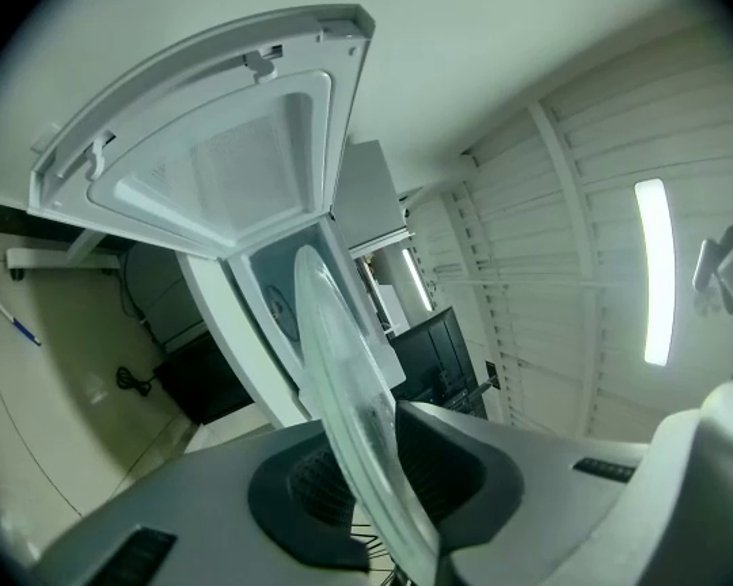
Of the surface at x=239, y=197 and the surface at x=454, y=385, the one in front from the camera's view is the surface at x=239, y=197.
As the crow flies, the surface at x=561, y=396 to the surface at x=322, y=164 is 3.35m.
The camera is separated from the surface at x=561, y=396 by 1.80m.
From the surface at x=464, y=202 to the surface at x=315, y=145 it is 2.66m.
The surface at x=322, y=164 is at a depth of 0.23m.
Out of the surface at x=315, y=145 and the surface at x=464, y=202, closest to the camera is the surface at x=315, y=145.
